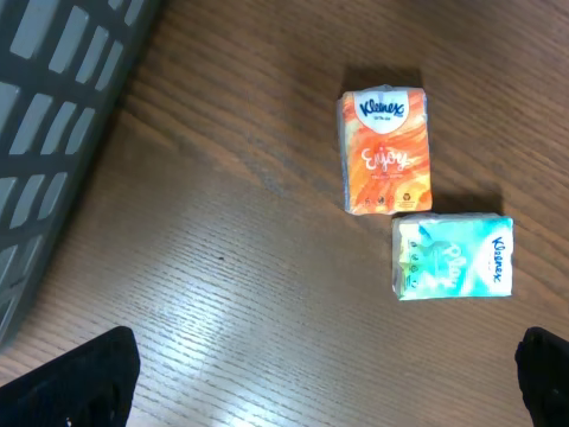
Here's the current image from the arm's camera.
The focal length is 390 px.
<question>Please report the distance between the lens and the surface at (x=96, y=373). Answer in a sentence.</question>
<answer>In this image, the depth of the surface at (x=96, y=373) is roughly 84 mm.</answer>
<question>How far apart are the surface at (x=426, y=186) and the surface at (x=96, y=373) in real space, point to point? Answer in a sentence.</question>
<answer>The distance of the surface at (x=426, y=186) from the surface at (x=96, y=373) is about 198 mm.</answer>
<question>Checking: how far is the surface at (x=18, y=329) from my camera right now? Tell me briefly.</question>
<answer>The surface at (x=18, y=329) is at a depth of 270 mm.</answer>
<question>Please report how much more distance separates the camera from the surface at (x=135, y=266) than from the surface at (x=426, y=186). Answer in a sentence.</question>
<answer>From the camera, the surface at (x=135, y=266) is more distant than the surface at (x=426, y=186) by 36 mm.</answer>
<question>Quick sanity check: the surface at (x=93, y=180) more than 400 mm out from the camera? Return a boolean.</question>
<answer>false</answer>
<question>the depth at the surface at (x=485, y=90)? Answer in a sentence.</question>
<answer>In camera coordinates, the surface at (x=485, y=90) has a depth of 249 mm.</answer>
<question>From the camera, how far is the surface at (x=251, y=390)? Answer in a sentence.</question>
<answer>The range from the camera to the surface at (x=251, y=390) is 272 mm.</answer>
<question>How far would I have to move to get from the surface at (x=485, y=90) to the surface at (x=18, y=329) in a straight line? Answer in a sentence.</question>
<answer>The surface at (x=485, y=90) and the surface at (x=18, y=329) sit about 350 mm from each other.</answer>
